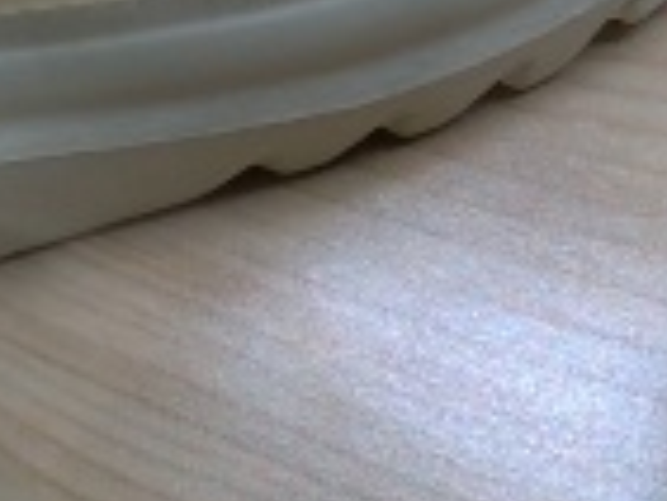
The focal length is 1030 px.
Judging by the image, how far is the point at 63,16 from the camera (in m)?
0.095

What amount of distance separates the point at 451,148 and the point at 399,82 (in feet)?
0.053

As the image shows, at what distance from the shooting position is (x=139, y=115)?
10.6 cm

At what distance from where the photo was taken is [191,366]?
0.118 metres

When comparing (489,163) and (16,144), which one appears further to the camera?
(489,163)

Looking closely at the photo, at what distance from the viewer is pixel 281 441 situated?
0.114 metres

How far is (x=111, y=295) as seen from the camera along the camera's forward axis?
12.2cm

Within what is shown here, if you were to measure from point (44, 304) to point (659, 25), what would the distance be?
8.4cm

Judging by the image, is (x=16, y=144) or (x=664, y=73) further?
(x=664, y=73)

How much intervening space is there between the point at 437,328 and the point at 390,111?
0.025 meters

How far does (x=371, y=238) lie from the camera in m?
0.123

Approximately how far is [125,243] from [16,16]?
38 mm

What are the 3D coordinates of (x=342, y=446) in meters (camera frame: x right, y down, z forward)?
(0.001, 0.021, 0.113)

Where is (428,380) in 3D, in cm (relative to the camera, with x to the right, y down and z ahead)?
(1.0, 1.4, 11.6)

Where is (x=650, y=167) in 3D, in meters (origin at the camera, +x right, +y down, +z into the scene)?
(0.037, -0.010, 0.125)

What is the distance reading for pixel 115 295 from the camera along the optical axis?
0.401 ft

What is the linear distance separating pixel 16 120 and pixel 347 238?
42 millimetres

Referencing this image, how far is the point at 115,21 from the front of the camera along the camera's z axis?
0.097 m

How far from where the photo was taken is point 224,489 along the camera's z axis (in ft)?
0.368
